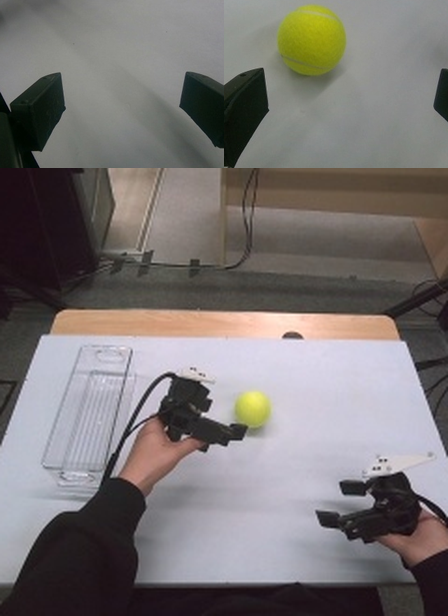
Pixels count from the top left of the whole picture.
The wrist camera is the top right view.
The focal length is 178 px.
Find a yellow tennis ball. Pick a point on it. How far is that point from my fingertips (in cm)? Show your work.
Where the fingertips would meet: at (347, 75), depth ≈ 11.2 cm
Yellow tennis ball: at (311, 39), depth ≈ 14.3 cm
Ahead = object depth - fingertip depth = 14.3 - 11.2 = 3.1 cm
Right of the fingertips ≈ -2.6 cm
Down from the fingertips ≈ -2.9 cm
Distance = sqrt(ahead^2 + right^2 + down^2) = sqrt(3.1^2 + (-2.6)^2 + (-2.9)^2) = 5.0 cm
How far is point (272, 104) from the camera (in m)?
0.169
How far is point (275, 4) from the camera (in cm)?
22.7
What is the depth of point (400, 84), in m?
0.226
